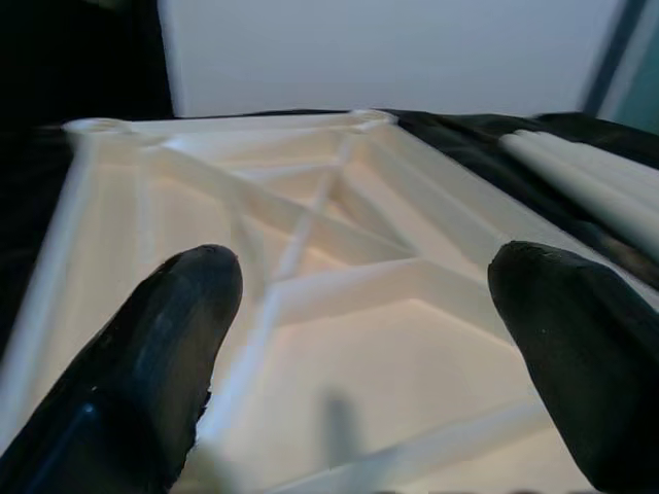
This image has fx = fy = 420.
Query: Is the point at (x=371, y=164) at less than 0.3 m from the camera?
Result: no
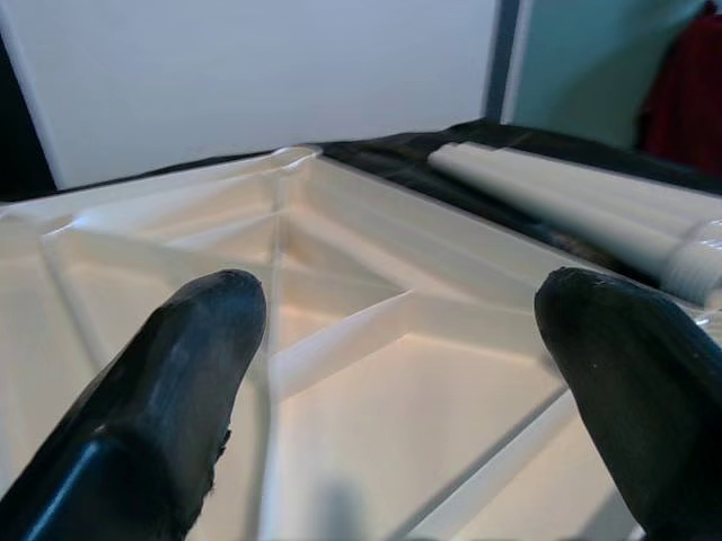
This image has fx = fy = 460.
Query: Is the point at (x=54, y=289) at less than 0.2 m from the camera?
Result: no
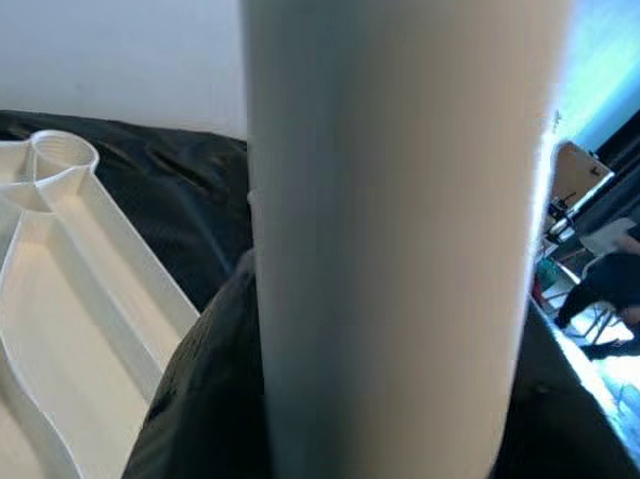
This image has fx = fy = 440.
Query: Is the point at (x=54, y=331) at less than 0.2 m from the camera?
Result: no
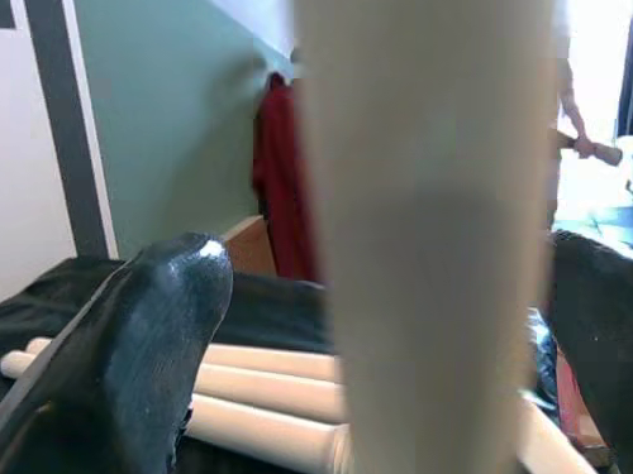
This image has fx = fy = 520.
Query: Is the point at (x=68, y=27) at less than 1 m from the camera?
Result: yes
